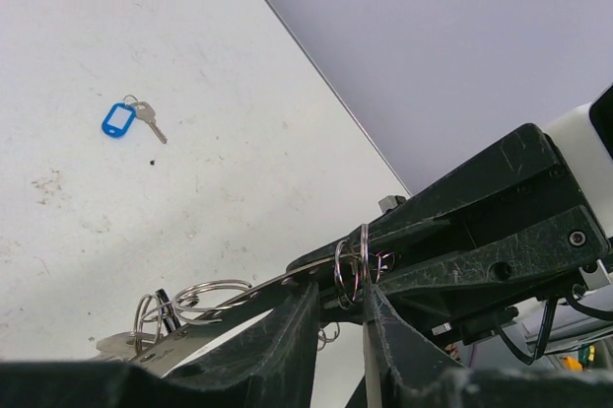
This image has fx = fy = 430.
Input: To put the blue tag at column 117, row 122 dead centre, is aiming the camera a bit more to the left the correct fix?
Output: Yes
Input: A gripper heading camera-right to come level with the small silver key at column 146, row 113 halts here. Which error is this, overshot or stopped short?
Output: Overshot
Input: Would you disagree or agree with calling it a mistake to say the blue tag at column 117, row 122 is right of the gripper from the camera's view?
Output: Agree
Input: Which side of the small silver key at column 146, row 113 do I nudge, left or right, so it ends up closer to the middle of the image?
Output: Left
